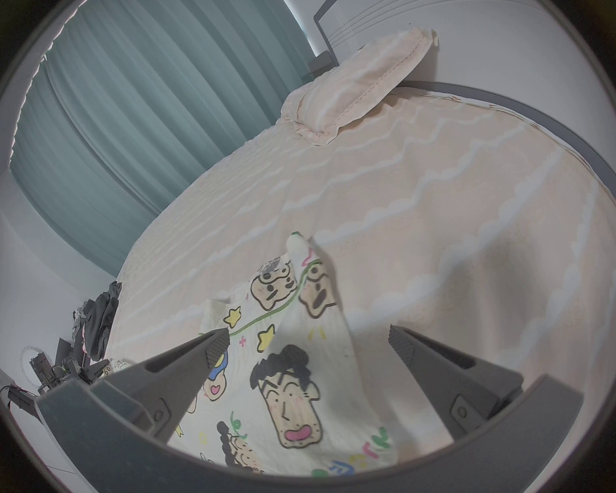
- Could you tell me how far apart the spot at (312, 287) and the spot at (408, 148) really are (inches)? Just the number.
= 8.6
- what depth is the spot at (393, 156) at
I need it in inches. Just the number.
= 7.7
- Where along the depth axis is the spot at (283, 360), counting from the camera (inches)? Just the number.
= 3.9
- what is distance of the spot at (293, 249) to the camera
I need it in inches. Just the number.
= 5.9
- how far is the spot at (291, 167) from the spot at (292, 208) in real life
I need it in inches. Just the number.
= 5.0
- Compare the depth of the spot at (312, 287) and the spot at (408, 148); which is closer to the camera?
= spot at (312, 287)
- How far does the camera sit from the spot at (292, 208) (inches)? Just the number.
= 8.5
